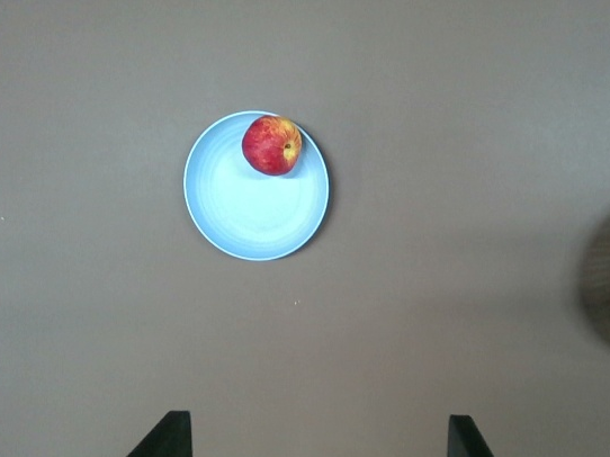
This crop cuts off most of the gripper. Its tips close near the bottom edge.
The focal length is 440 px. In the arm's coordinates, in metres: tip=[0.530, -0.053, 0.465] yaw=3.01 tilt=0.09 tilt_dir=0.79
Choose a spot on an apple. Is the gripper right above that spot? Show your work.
Apple: at (272, 144)
Going straight down, the gripper lands at: (358, 267)
Gap right in the image ≈ -0.100 m
Gap up in the image ≈ 0.163 m
Image right, in the arm's axes = (cos(yaw), sin(yaw)) = (cos(3.01), sin(3.01)) = (-0.991, 0.131)
Image up, in the arm's axes = (-sin(yaw), cos(yaw)) = (-0.131, -0.991)
Move = gap right × image right + gap up × image up = -0.100 × (-0.991, 0.131) + 0.163 × (-0.131, -0.991) = (0.078, -0.175) m
New position = tip + move = (0.530, -0.053) + (0.078, -0.175) = (0.608, -0.228) m
Length of the move = √(0.078² + (-0.175)²) = 0.192 m
Lined up (within 0.02 m)? 0.192 ≥ 0.02, so no
